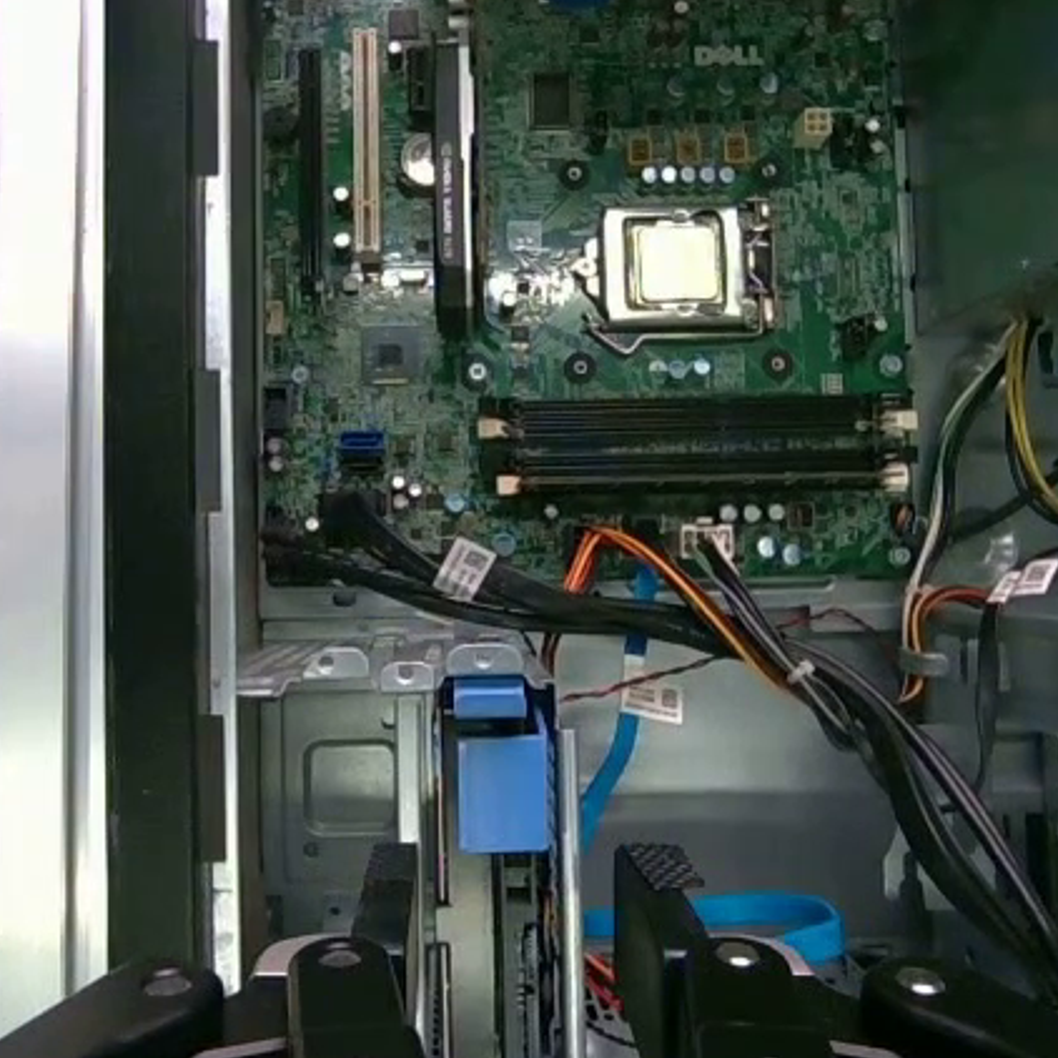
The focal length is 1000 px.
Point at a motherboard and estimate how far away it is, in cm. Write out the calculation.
Location: (577, 287)
Endpoints: (263, 262), (899, 266)
Span in pixels = sqrt((899 - 263)^2 + (266 - 262)^2) = 636 px
True span ≈ 24.8 cm
Depth = focal length * true span / span in pixels = 1000 * 24.8 / 636 = 39.0 cm
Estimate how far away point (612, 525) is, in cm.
37.0
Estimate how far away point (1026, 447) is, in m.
0.353
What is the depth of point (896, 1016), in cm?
10.5
